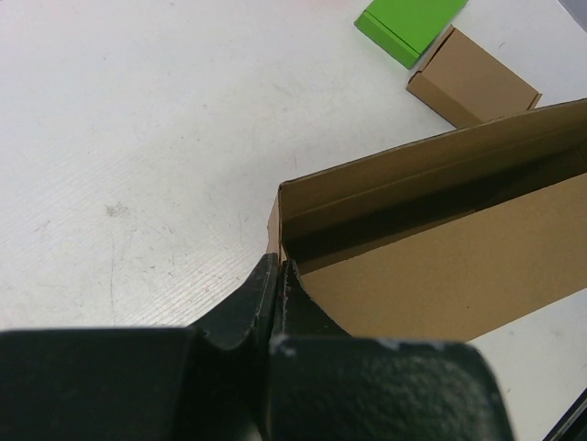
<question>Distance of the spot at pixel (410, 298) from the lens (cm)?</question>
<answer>About 18.2 centimetres.</answer>
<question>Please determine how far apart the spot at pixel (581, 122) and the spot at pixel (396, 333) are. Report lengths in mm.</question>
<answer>175 millimetres</answer>
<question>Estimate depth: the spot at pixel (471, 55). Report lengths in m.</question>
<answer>The camera is 0.409 metres from the spot at pixel (471, 55).</answer>
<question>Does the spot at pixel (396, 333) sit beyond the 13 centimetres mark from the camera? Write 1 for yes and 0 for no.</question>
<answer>1</answer>
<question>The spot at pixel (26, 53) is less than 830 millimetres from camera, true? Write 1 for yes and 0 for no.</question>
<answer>1</answer>
